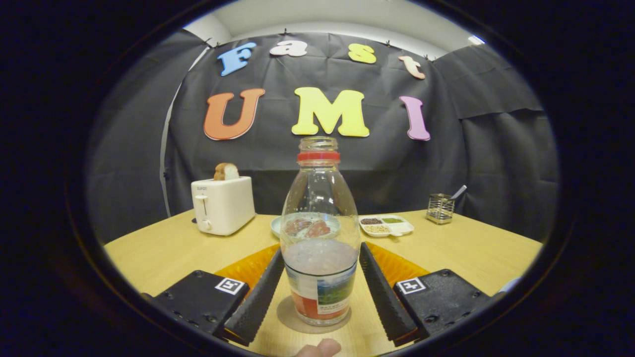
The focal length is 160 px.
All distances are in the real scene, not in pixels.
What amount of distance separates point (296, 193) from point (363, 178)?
590 millimetres

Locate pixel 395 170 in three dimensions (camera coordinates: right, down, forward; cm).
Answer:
(33.5, -7.6, 69.0)

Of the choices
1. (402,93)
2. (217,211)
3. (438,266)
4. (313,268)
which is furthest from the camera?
(402,93)

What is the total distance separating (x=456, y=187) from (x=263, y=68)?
4.452ft

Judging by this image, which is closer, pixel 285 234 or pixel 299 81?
pixel 285 234

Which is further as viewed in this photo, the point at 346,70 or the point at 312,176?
the point at 346,70

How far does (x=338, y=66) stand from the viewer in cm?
65.0

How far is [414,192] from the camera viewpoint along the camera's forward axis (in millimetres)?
711

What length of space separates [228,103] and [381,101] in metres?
0.752

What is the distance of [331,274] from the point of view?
100 mm

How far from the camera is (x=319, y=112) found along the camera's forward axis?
2.117ft

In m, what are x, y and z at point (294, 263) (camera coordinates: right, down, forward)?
(-0.020, 0.065, 0.103)

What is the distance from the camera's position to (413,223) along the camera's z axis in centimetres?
47.0

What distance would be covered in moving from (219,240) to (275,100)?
2.190ft

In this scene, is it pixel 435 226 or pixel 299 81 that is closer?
pixel 435 226

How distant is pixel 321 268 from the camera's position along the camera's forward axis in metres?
0.099

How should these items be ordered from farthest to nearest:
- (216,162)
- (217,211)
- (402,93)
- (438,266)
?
(402,93) → (216,162) → (217,211) → (438,266)

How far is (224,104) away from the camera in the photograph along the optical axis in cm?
59.2

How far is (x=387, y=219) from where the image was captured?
49.1 cm

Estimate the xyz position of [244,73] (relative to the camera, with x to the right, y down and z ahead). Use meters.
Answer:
(-0.422, -0.693, 0.593)

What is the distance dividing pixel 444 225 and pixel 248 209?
651 millimetres

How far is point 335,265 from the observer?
101 millimetres

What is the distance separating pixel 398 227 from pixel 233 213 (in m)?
0.461
